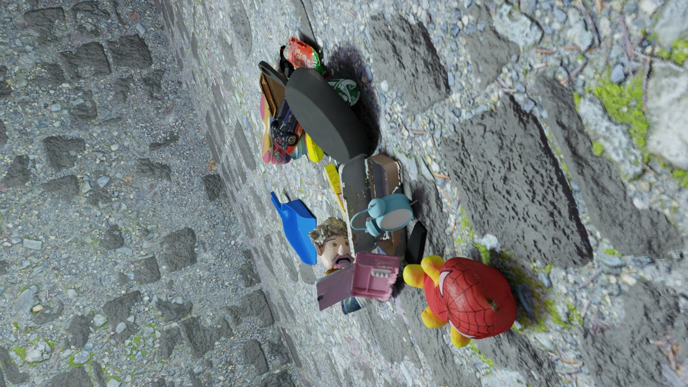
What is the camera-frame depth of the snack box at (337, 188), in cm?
116.2
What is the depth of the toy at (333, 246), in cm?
118.1
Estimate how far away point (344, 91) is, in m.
0.941
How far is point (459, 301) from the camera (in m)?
0.713
